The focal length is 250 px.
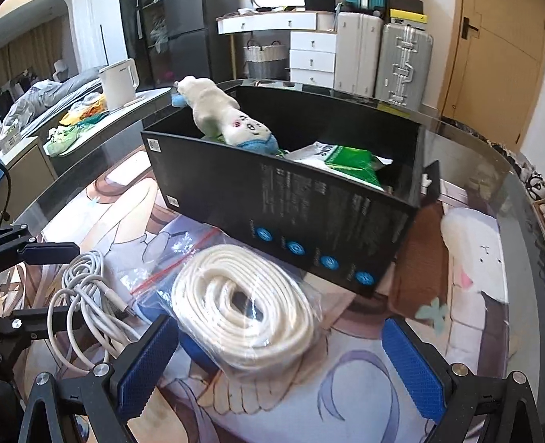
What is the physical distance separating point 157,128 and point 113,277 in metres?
0.114

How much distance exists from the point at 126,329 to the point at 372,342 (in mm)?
143

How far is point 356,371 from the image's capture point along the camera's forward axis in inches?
4.18

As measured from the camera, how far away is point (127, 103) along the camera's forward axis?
0.892m

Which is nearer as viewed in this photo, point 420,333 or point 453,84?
point 420,333

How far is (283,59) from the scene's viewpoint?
1.751 m

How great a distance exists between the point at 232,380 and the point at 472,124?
2.524 metres

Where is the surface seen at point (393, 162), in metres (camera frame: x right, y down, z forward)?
(0.101, -0.052, 0.187)

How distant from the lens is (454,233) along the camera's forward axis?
0.571 ft

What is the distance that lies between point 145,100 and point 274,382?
3.736ft

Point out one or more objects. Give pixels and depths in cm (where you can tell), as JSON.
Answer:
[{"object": "green packet", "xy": [344, 159], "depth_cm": 16.4}, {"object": "white kettle", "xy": [118, 81], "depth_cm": 80.4}, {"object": "clear zip bag", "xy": [244, 304]}, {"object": "open black box", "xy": [289, 212], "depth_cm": 12.6}, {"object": "white plush toy", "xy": [220, 111], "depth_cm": 15.8}]

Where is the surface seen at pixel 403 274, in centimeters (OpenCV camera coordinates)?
(8.9, 3.4, 14.8)

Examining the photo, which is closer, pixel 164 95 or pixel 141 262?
pixel 141 262

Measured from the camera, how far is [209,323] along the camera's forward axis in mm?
110

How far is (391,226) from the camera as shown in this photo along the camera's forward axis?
9.7 cm

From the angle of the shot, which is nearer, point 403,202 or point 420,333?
point 403,202

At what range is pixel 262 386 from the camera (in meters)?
0.103

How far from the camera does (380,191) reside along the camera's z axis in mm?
91
